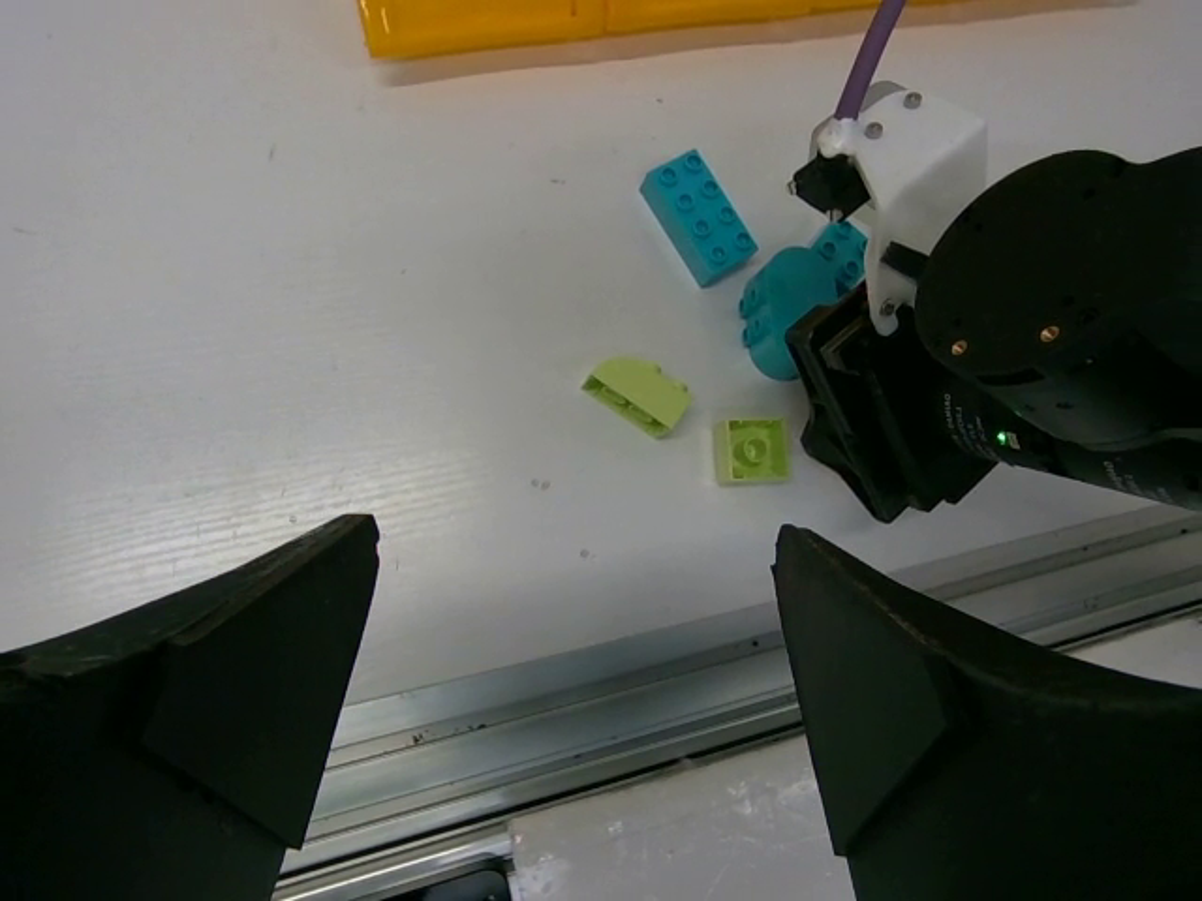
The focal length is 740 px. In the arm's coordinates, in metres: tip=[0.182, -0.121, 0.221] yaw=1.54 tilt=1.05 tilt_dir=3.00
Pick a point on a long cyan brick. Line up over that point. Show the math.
Long cyan brick: at (699, 214)
Where the gripper would land: (501, 560)
Error right in the picture: about 0.094 m
Error up in the picture: about 0.177 m
Picture right, in the arm's axes = (cos(yaw), sin(yaw)) = (cos(1.54), sin(1.54)) = (0.031, 1.000)
Picture up, in the arm's axes = (-sin(yaw), cos(yaw)) = (-1.000, 0.031)
Move = error right * picture right + error up * picture up = 0.094 * (0.031, 1.000) + 0.177 * (-1.000, 0.031) = (-0.174, 0.099) m
New position = tip + move = (0.182, -0.121) + (-0.174, 0.099) = (0.008, -0.022) m
Distance to move = sqrt((-0.174)^2 + 0.099^2) = 0.200 m
Lined up already (within 0.02 m)? 0.200 >= 0.02, so no
